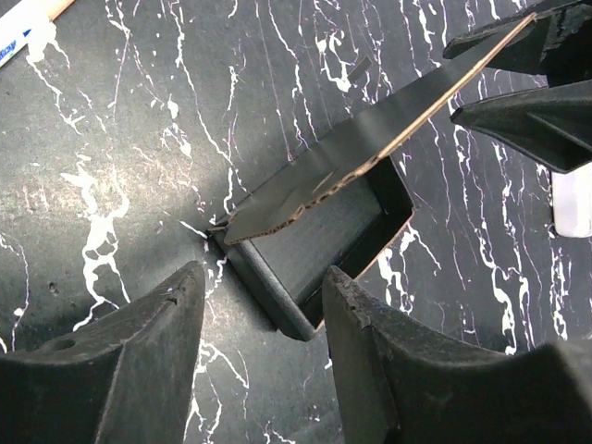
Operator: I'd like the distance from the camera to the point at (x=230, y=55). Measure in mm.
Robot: Around 237 millimetres.
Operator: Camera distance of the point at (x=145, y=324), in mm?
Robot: Its depth is about 86 millimetres.
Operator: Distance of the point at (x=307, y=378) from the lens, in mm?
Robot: 252 millimetres.
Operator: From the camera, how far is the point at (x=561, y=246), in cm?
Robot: Its depth is about 47.8 centimetres.
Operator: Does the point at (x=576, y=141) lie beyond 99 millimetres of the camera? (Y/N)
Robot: Y
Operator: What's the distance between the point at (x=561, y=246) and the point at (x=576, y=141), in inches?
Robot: That's roughly 11.6 inches.
